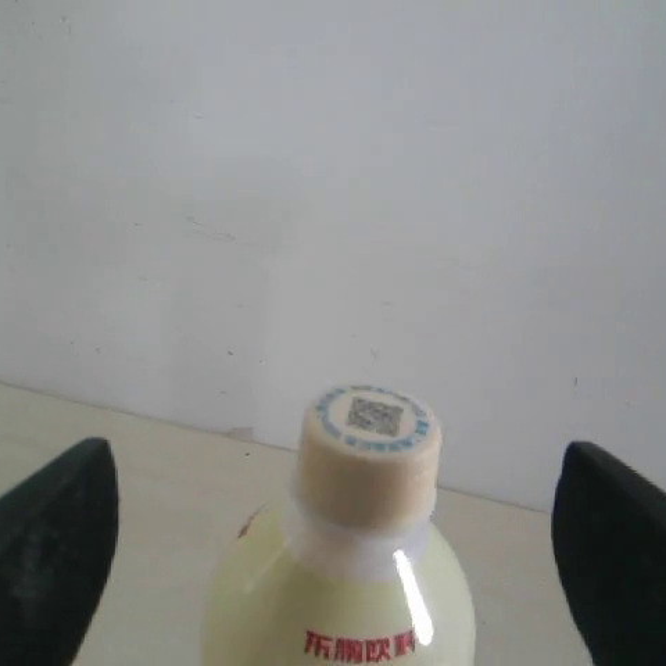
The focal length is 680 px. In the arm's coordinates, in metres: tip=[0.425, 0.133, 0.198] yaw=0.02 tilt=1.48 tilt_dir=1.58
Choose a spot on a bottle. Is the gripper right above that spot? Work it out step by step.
Bottle: at (348, 598)
Going straight down, the gripper lands at: (324, 625)
Error right in the image ≈ 0.004 m
Error up in the image ≈ 0.004 m
Image right, in the arm's axes = (cos(yaw), sin(yaw)) = (cos(0.02), sin(0.02)) = (1.000, 0.020)
Image up, in the arm's axes = (-sin(yaw), cos(yaw)) = (-0.020, 1.000)
Move = error right · image right + error up · image up = 0.004 · (1.000, 0.020) + 0.004 · (-0.020, 1.000) = (0.004, 0.004) m
Target = tip + move = (0.425, 0.133) + (0.004, 0.004) = (0.429, 0.137) m
Length of the move = √(0.004² + 0.004²) = 0.006 m
Lined up (within 0.02 m)? 0.006 < 0.02, so yes
